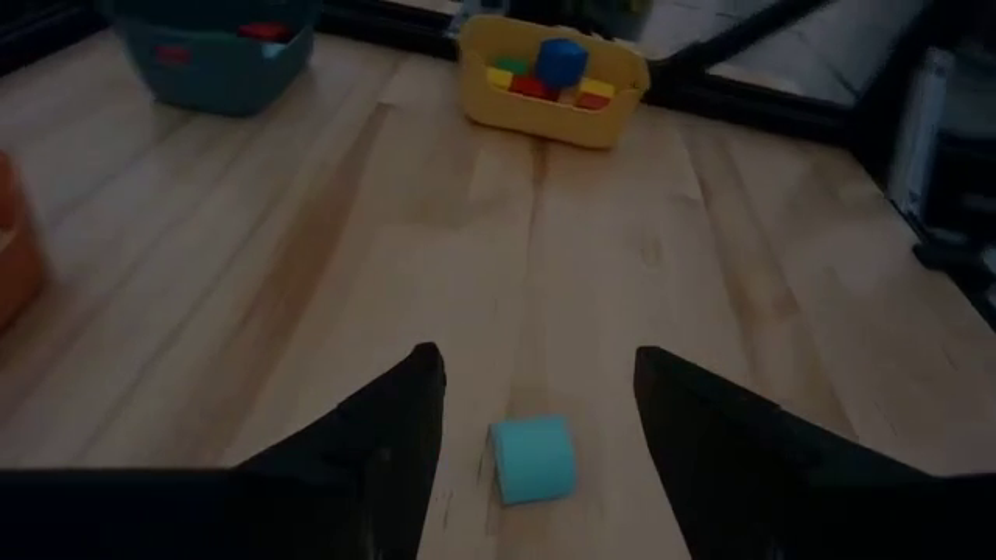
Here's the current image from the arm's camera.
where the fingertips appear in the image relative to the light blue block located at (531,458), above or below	Above.
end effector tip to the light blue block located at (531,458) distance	10.7 cm.
